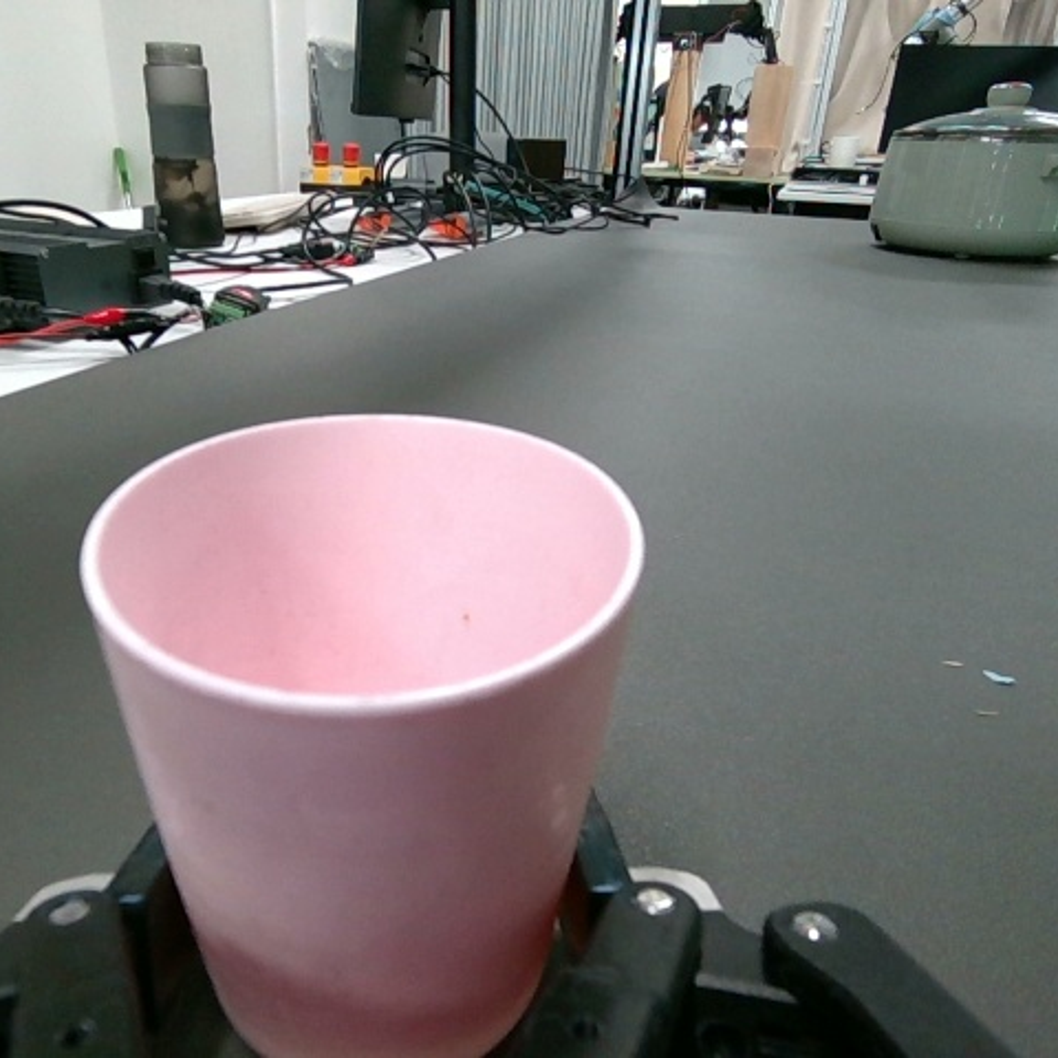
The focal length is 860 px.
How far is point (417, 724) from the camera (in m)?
0.076
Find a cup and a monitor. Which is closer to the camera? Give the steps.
Cup: pixel (360, 616), depth ≈ 14.0 cm
Monitor: pixel (937, 82), depth ≈ 259.7 cm
Compare the depths: 14.0 < 259.7
Closer: cup
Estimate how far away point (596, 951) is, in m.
0.101
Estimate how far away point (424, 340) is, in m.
0.560
